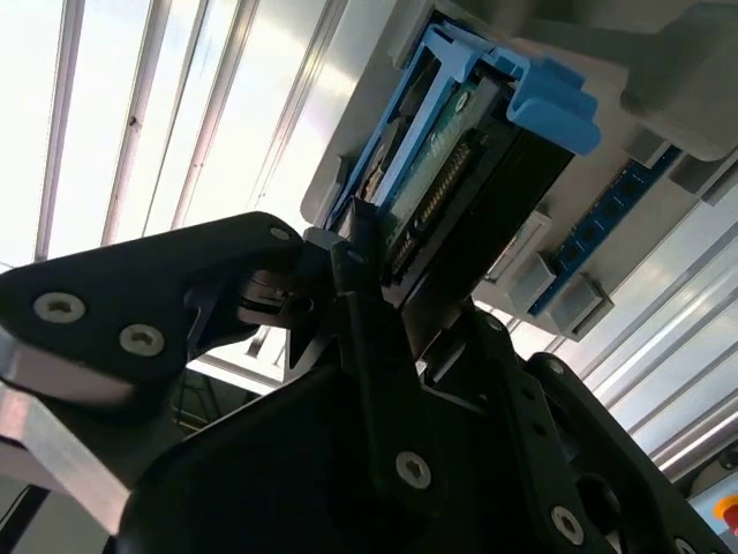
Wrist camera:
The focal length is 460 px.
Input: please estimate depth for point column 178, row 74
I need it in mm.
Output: 250
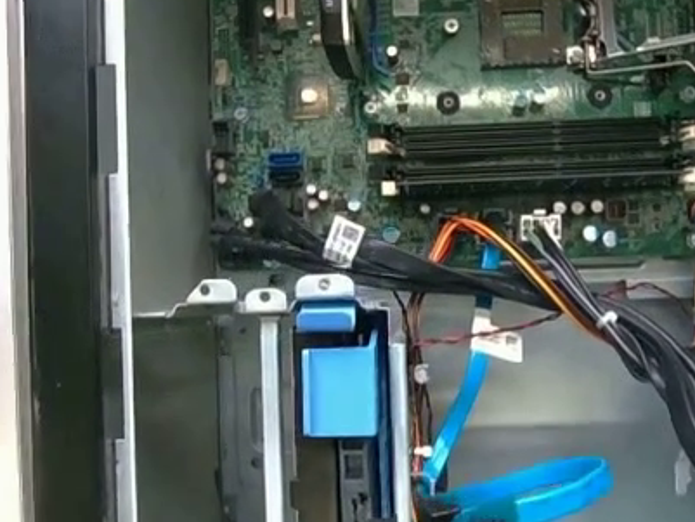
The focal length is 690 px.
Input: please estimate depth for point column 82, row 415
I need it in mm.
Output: 193
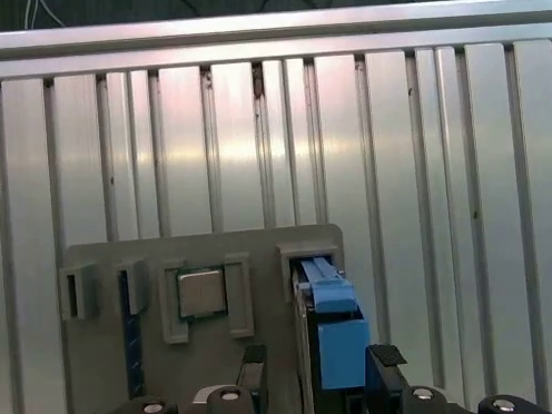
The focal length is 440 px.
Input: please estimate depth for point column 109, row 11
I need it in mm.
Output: 1184
